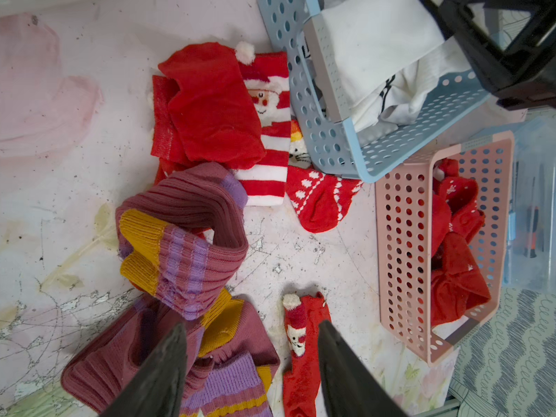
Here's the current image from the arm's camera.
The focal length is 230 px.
Work out how far the spot at pixel x=145, y=160 is from the camera's viewpoint. In millimetres, please. Reply in plain English. It's 209 millimeters away.
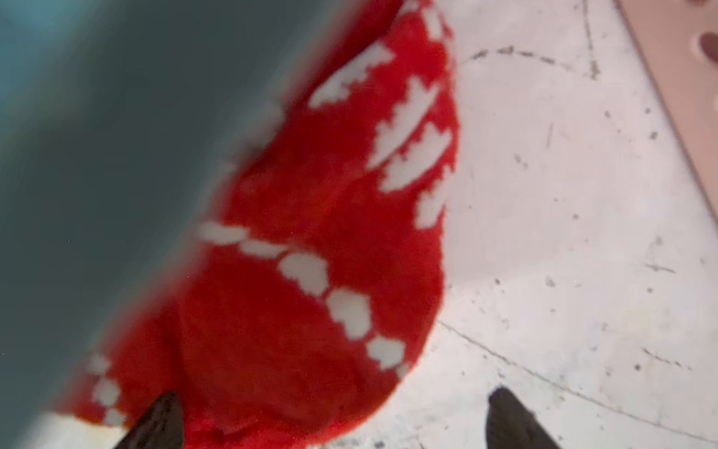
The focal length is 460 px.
Work out how far the spot at pixel x=509, y=181 is from the camera's viewpoint. In millimetres, please. Reply in plain English. It's 120 millimeters away.
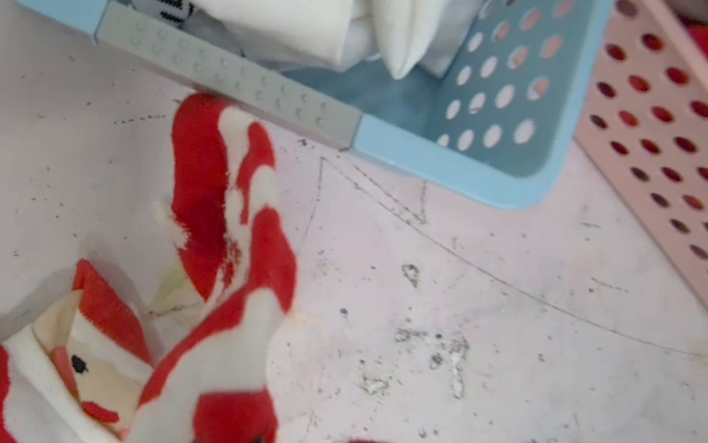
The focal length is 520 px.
Work out how far the spot at pixel x=658, y=210 is from the camera's viewpoint. In millimetres, please. Reply in plain English. It's 285 millimeters away.
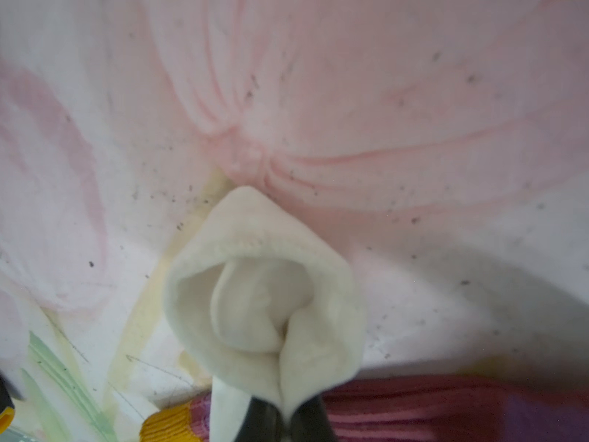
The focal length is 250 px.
Work out how far the spot at pixel x=137, y=180 is from the camera's viewpoint. In millimetres, please. Reply in plain English. It's 73 millimeters away.
